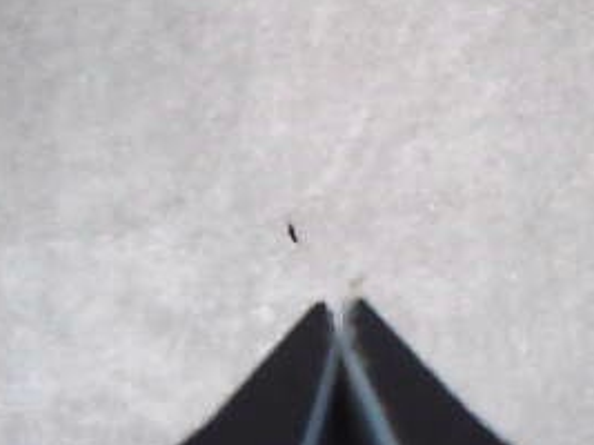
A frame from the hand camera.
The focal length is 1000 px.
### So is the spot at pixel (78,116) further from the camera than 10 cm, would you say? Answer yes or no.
yes

